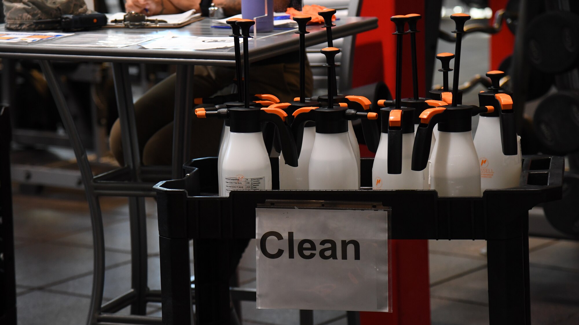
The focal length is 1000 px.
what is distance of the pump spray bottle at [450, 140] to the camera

6.4 feet

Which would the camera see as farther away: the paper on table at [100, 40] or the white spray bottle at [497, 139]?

The paper on table

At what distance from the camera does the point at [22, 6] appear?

9.2 feet

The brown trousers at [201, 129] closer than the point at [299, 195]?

No

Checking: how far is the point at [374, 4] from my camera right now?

11.2 feet

